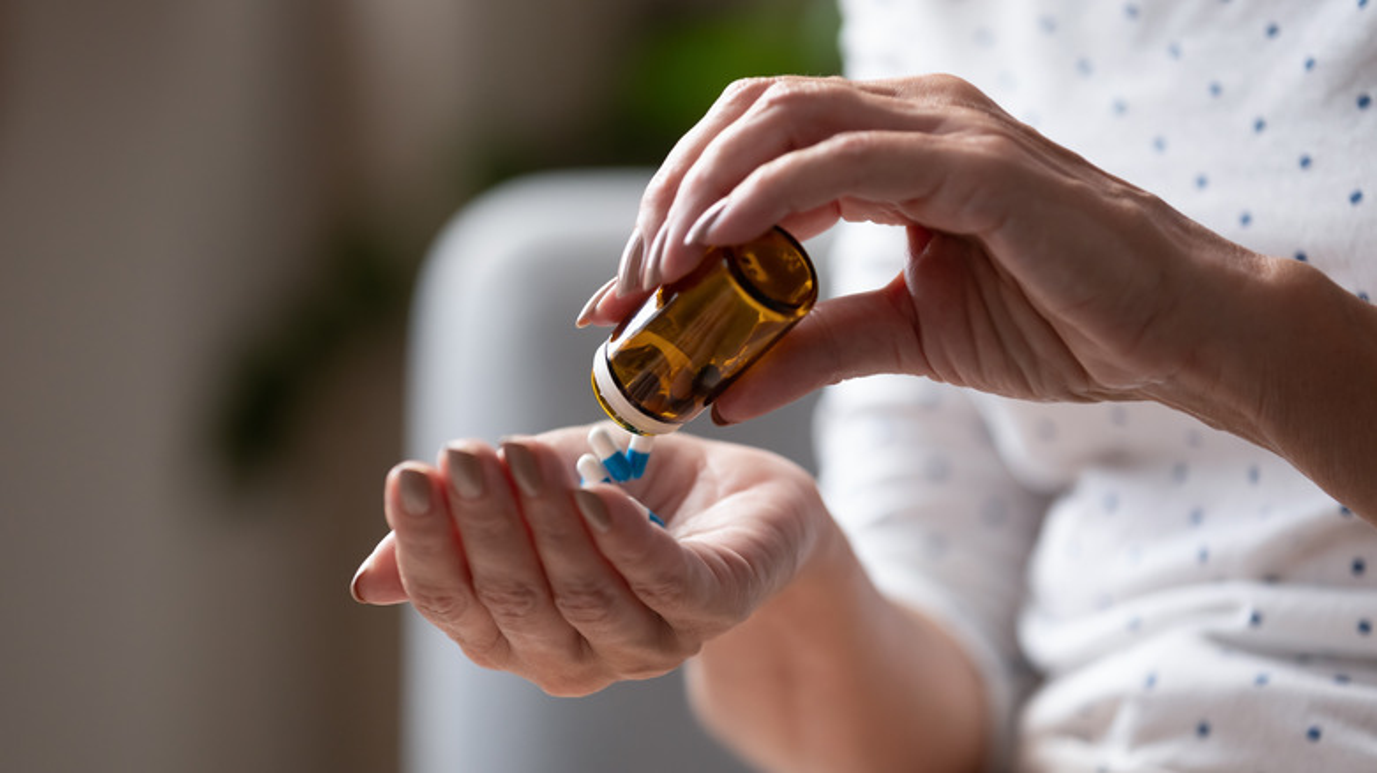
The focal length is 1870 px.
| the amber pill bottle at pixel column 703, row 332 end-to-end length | 5.9 centimeters |
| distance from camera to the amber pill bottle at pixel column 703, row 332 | 43.0 centimeters |
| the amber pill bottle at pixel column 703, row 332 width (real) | 2.7 centimeters |
